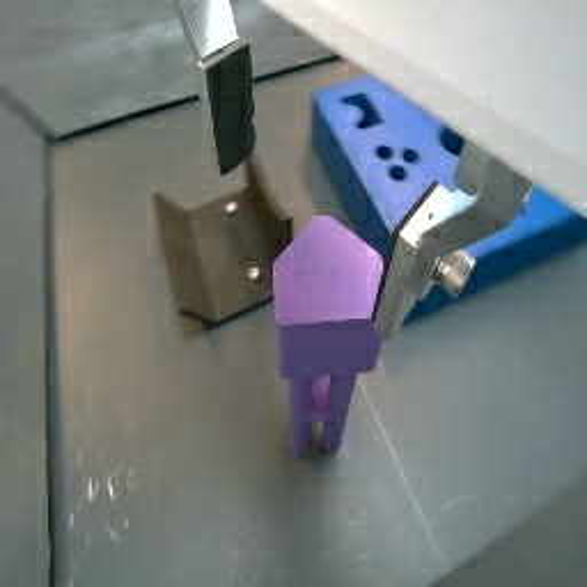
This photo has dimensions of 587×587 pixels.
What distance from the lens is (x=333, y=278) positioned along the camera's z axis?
16.7cm

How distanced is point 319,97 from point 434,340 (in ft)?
0.792

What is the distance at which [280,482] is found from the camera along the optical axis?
0.271 metres

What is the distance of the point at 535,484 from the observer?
26.6cm

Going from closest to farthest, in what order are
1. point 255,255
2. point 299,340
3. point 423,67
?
point 423,67, point 299,340, point 255,255

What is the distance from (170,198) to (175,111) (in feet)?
0.439

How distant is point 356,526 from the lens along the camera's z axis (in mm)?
256

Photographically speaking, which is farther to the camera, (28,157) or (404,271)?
(28,157)

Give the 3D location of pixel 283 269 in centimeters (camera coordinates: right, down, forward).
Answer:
(-0.2, -0.8, 17.0)

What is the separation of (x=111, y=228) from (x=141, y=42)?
21.6 centimetres

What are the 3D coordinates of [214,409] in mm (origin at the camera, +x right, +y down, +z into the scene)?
(-60, 73, 298)

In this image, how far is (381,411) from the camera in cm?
29.4

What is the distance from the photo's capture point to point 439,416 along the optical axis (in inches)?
11.47

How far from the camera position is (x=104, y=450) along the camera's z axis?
0.284 m

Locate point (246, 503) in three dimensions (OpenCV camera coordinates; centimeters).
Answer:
(-3.0, 11.7, 26.5)

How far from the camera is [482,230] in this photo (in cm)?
9.2

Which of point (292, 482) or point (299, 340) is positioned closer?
point (299, 340)

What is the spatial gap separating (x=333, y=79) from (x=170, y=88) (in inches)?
9.13

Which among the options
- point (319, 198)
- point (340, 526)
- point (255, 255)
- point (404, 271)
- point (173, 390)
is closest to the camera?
point (404, 271)

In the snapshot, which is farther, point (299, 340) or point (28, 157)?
point (28, 157)

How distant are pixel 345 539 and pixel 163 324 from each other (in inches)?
8.25

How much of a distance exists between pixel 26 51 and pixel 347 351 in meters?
0.519

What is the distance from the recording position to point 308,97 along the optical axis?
1.646ft
